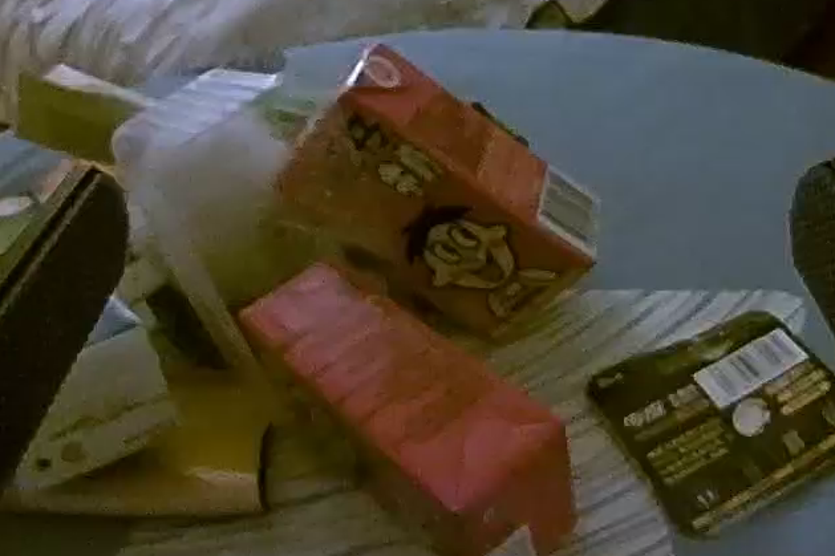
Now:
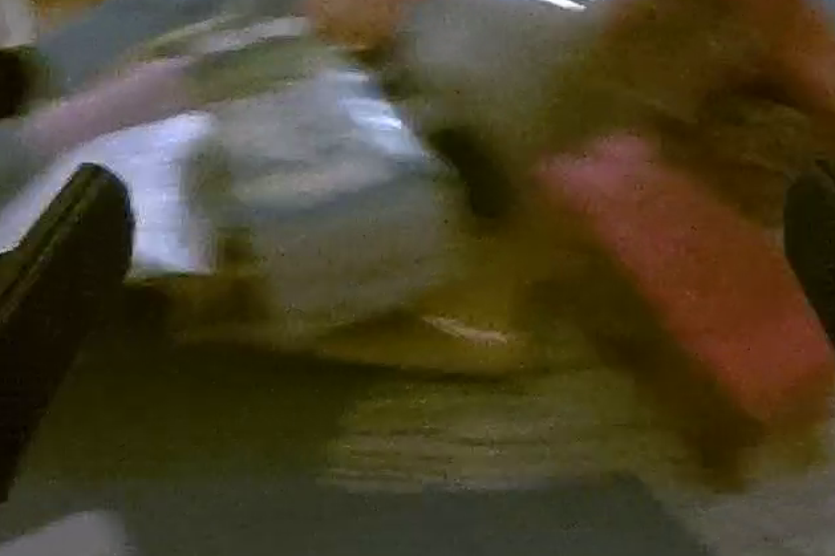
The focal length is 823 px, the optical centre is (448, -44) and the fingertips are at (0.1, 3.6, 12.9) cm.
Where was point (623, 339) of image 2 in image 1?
[349, 465]
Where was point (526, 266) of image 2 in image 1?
[261, 410]
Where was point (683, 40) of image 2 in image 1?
[359, 183]
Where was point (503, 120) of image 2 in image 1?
[206, 270]
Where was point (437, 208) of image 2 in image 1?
[156, 362]
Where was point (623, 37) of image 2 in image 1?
[302, 187]
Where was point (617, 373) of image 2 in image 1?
[353, 498]
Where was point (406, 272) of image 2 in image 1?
[131, 423]
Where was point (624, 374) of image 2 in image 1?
[360, 498]
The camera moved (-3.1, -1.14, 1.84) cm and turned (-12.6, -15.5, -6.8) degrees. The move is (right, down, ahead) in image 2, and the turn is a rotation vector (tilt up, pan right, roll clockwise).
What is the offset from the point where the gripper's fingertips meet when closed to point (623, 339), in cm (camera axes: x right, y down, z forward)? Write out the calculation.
Same point in image 1: (349, 465)
Lens distortion: too large to triangulate
Depth by eye ≈ 20.6 cm
Right of the camera ≈ 4.8 cm
Down from the camera ≈ 10.6 cm
From the fingertips = (right, down, depth) − fingertips = (4.8, 10.6, 20.6) − (0.1, 3.6, 12.9) = (4.7, 7.0, 7.7) cm
Is that point where the fingertips would close? no
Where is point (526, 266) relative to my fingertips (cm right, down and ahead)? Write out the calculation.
Same point in image 1: (261, 410)
Lens distortion: too large to triangulate
Depth by eye ≈ 22.3 cm
Right of the camera ≈ 2.2 cm
Down from the camera ≈ 8.9 cm
From the fingertips = (right, down, depth) − fingertips = (2.2, 8.9, 22.3) − (0.1, 3.6, 12.9) = (2.1, 5.3, 9.4) cm
Is that point where the fingertips would close? no
